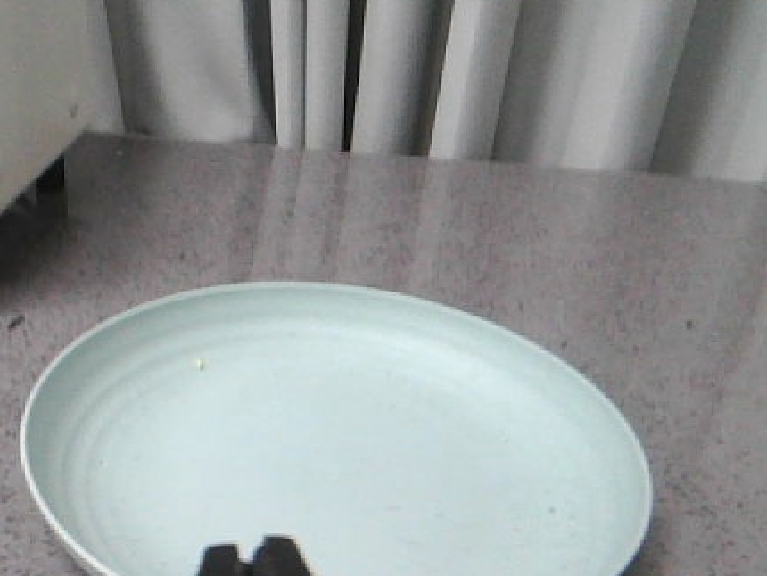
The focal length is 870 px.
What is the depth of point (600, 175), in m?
0.61
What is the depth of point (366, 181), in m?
0.58
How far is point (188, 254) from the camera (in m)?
0.46
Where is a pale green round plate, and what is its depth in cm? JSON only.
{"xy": [457, 484], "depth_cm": 29.8}
